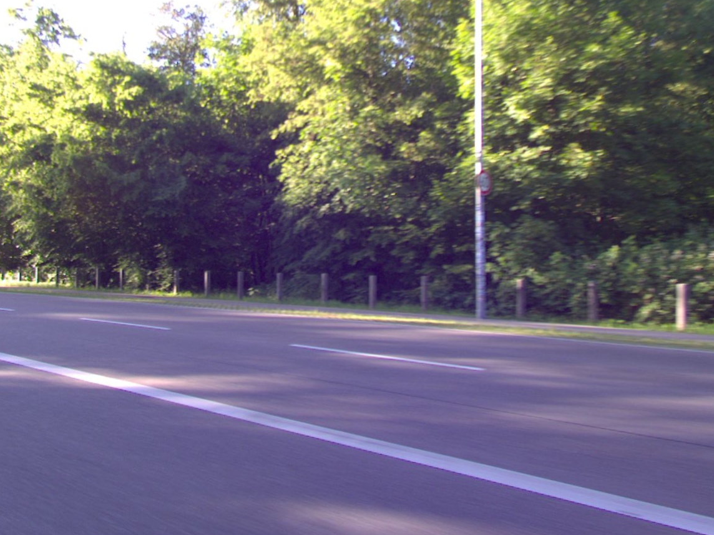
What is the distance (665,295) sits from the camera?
1381 centimetres

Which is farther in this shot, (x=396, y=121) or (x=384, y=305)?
(x=396, y=121)

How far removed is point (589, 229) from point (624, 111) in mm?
3026

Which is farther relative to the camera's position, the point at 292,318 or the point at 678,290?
the point at 678,290

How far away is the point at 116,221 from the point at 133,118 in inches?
147

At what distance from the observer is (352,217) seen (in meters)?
19.9

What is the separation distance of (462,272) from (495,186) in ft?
7.63

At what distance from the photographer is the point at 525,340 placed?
972 cm

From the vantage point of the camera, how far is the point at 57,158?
65.2 ft

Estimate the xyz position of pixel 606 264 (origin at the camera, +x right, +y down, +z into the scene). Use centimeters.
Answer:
(553, -8, 1461)

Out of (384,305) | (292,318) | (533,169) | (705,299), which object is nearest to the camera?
(292,318)

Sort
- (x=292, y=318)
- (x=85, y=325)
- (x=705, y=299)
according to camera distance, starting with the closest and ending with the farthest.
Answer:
(x=85, y=325)
(x=292, y=318)
(x=705, y=299)

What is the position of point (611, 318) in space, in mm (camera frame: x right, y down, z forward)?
(5335, 1026, 13893)

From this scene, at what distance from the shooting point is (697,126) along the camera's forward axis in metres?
17.4

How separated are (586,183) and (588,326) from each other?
3860mm

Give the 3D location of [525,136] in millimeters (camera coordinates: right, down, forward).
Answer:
(4404, -3383, 16905)

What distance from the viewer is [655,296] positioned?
1385cm

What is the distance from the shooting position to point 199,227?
71.2 ft

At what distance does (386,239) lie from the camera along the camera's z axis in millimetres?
17251

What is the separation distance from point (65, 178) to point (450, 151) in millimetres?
12527

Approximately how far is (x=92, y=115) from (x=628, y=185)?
58.9 feet

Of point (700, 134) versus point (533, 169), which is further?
point (700, 134)

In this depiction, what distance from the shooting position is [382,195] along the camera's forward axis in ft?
59.9
